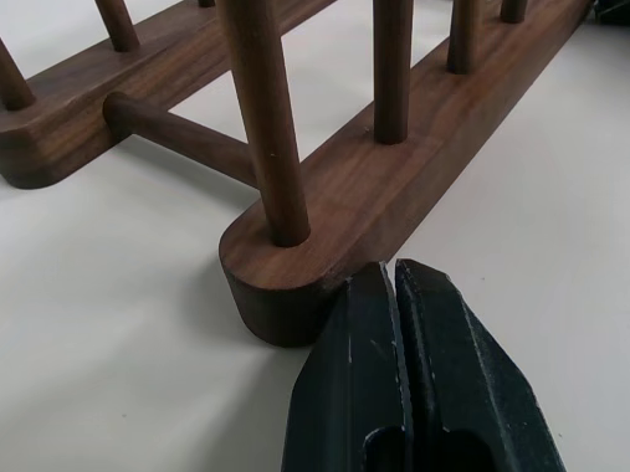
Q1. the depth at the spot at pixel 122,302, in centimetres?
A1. Close to 11.3 centimetres.

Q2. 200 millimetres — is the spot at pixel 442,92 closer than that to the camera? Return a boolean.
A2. True

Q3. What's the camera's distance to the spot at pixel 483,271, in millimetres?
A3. Around 112 millimetres.

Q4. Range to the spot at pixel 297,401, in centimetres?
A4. Estimated at 6.7 centimetres.

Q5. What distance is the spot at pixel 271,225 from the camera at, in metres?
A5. Maybe 0.092 metres.

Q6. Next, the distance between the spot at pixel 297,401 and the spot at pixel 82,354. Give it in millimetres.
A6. Roughly 59 millimetres in a straight line.

